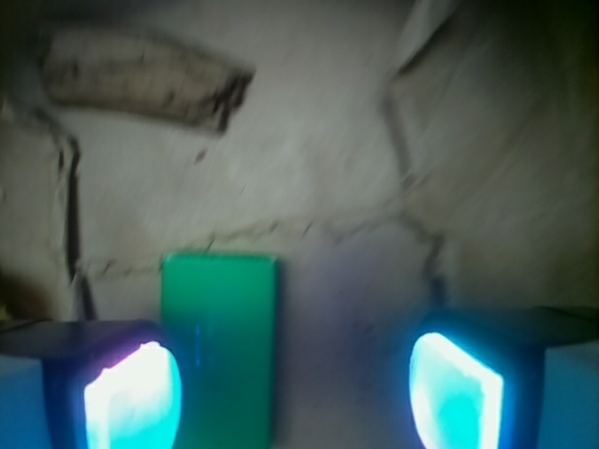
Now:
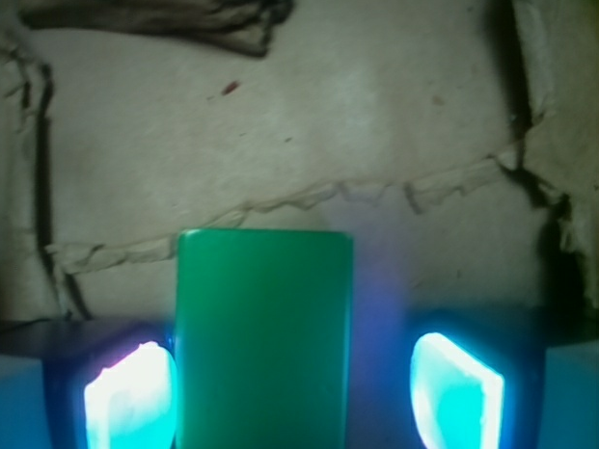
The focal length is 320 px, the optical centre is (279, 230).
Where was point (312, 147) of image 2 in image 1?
[258, 196]
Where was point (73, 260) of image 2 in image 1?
[94, 271]
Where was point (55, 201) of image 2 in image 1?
[82, 231]
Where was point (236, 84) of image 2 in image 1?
[205, 152]
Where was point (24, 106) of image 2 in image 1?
[59, 166]
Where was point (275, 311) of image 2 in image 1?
[222, 310]
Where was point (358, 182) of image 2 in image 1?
[290, 221]
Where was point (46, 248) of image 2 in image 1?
[76, 263]
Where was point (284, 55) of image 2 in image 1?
[239, 131]
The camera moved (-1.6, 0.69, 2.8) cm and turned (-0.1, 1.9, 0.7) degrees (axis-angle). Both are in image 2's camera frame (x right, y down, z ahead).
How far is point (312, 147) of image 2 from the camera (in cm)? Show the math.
In image 1: (258, 196)
Lens distortion: small
With the camera's turn undone = (258, 196) rotated by (0.1, -1.9, -0.7) degrees = (247, 196)
Disparity in x = 247 − 312 = -65 px
Pixels from centre = 247 − 279 = -32 px
Depth = (focal length × move right − pixels from centre × move ahead) / disparity = (320 × (-1.6) − (-32) × 2.8) / (-65) = (-512 − (-89.6)) / (-65) = -422.4 / (-65) = 6.5 cm
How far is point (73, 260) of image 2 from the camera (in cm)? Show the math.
In image 1: (94, 271)
Lens distortion: too large to triangulate
Depth ≈ 6.3 cm
